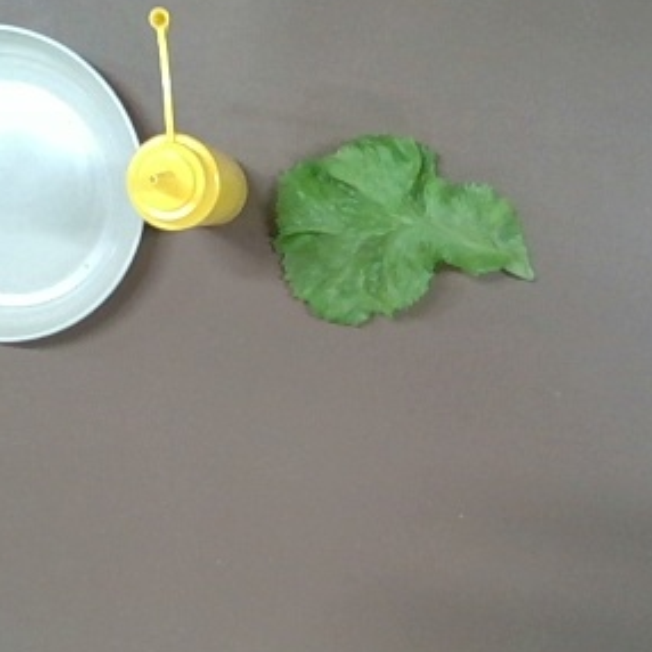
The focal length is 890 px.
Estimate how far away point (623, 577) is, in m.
0.616
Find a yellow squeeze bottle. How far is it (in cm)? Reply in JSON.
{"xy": [185, 185], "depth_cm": 43.2}
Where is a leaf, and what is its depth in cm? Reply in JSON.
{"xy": [368, 215], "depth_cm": 56.4}
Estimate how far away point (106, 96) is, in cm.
55.2
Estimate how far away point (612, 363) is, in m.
0.586
